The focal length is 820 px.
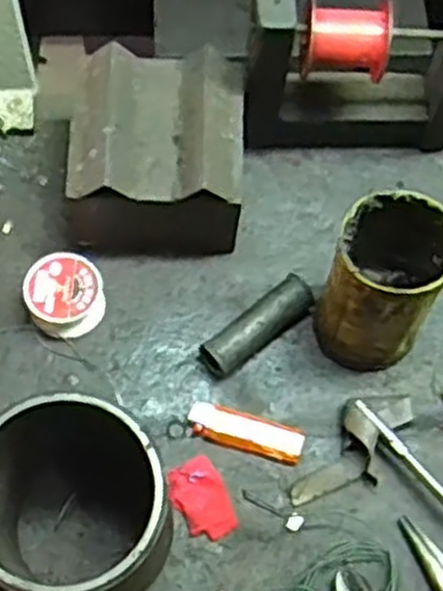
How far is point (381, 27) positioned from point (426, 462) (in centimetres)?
29.8

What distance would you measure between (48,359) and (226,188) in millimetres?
175

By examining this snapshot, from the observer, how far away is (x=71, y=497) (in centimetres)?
54.2

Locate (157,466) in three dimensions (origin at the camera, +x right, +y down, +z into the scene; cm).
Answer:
(-3.4, 9.0, 42.6)

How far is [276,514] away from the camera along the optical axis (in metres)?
0.55

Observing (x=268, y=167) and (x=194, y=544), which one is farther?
(x=268, y=167)

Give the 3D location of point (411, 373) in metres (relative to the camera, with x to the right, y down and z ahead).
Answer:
(0.138, 0.057, 0.601)

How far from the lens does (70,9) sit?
1.19 metres

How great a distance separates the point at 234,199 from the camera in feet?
1.90

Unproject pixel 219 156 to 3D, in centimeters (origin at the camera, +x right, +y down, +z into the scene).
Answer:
(-0.1, -9.3, 57.3)

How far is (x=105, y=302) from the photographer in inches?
23.89

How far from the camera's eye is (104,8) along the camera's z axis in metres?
1.21

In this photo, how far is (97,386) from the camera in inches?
22.96

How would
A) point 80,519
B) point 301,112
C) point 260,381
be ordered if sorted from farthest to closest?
point 301,112, point 260,381, point 80,519

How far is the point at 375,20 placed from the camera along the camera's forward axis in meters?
0.57

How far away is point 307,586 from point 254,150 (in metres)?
0.35

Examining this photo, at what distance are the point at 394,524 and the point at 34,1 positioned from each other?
2.930ft

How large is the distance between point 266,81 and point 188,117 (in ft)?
0.19

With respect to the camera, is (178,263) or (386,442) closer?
(386,442)

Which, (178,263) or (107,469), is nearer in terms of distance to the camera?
(107,469)

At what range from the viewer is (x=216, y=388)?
0.59 m

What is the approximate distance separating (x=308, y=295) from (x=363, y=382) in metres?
0.07

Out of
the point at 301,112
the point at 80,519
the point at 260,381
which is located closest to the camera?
the point at 80,519
